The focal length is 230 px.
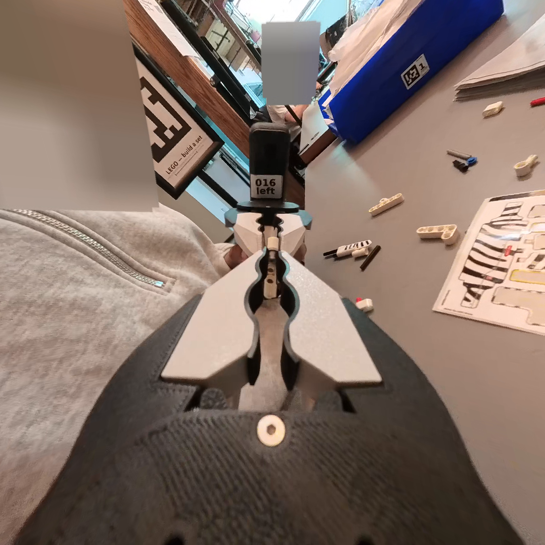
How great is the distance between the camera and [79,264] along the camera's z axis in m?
0.159

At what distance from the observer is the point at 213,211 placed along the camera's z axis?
14.354 ft

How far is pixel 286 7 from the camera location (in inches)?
184.18

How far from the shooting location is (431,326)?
0.160m

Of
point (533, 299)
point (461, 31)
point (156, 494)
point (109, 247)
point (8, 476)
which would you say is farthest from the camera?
point (461, 31)

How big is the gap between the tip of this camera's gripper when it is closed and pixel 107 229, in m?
0.148

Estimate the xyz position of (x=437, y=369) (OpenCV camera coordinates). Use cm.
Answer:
(10.3, 6.0, 14.2)

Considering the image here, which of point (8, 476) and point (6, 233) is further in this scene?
point (6, 233)

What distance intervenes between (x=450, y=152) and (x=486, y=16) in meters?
0.334

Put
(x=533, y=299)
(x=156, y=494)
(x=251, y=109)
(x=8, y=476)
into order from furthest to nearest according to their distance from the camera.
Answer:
1. (x=251, y=109)
2. (x=533, y=299)
3. (x=8, y=476)
4. (x=156, y=494)

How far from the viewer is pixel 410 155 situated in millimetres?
315

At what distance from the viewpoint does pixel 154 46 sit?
1.445 meters

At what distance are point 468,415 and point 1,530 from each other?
22.5 cm

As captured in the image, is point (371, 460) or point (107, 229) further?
point (107, 229)

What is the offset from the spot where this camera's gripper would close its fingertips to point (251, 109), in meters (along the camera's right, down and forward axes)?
(-0.061, -0.451, 0.500)

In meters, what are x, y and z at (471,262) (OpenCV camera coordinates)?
(0.142, -0.007, 0.163)

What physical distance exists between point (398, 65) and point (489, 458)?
1.816 feet

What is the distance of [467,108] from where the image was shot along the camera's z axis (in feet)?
0.930

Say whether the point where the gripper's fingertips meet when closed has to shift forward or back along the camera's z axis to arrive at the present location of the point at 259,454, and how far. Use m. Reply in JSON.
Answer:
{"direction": "back", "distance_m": 0.106}

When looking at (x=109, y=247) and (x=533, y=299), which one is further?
(x=109, y=247)

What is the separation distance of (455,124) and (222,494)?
40.5 centimetres

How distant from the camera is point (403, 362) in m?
0.069

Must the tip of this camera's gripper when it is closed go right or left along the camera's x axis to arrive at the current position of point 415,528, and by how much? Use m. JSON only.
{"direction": "right", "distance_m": 0.024}

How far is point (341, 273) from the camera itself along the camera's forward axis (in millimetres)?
268

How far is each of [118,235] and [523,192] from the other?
324 mm

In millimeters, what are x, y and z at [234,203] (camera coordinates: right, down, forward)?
(-123, -226, 744)

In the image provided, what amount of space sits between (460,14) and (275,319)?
0.560 metres
